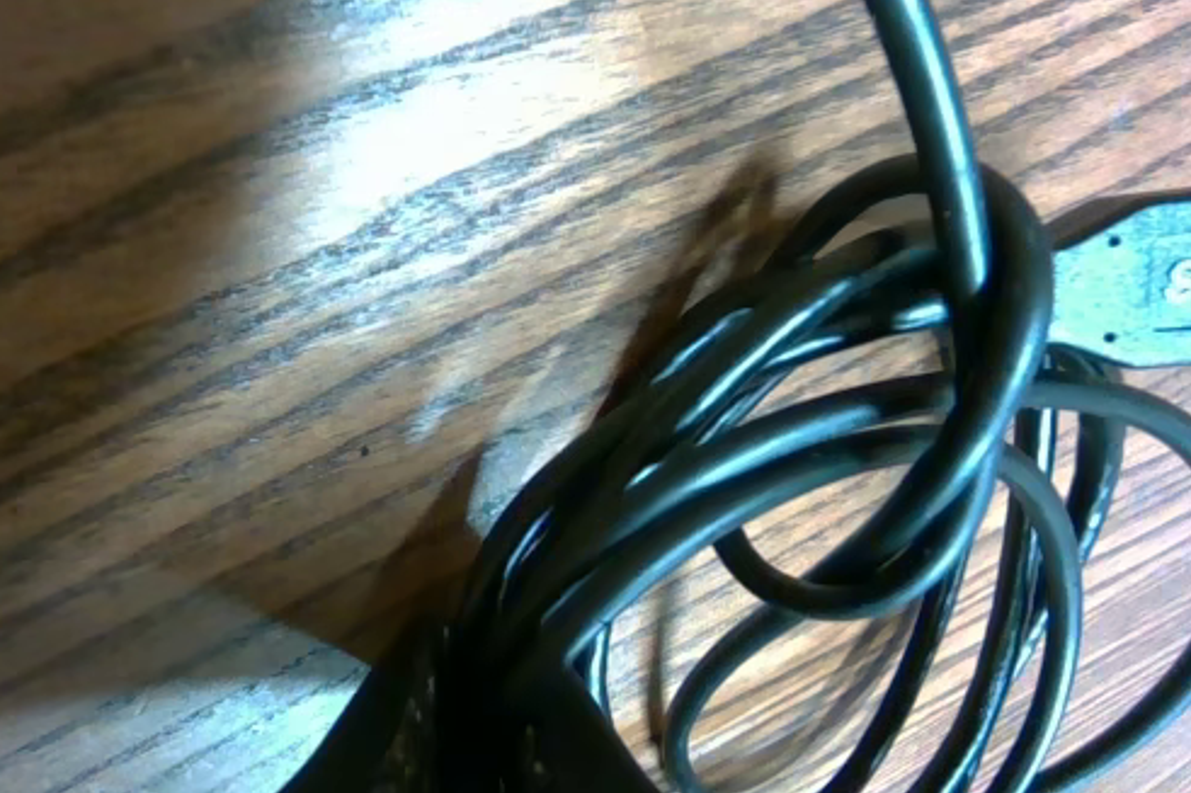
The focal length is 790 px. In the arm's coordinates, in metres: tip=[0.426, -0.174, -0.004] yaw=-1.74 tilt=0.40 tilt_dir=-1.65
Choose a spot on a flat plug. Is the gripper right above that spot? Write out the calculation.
Flat plug: at (1175, 282)
Spot straight below the gripper: (465, 636)
Offset right in the picture ≈ 0.097 m
Offset up in the picture ≈ 0.039 m
Picture right, in the arm's axes = (cos(yaw), sin(yaw)) = (cos(-1.74), sin(-1.74)) = (-0.168, -0.986)
Picture up, in the arm's axes = (-sin(yaw), cos(yaw)) = (0.986, -0.168)
Move = offset right × picture right + offset up × picture up = 0.097 × (-0.168, -0.986) + 0.039 × (0.986, -0.168) = (0.022, -0.102) m
Target = tip + move = (0.426, -0.174) + (0.022, -0.102) = (0.448, -0.276) m
Distance to move = √(0.022² + (-0.102)²) = 0.104 m
Lined up (within 0.02 m)? 0.104 ≥ 0.02, so no
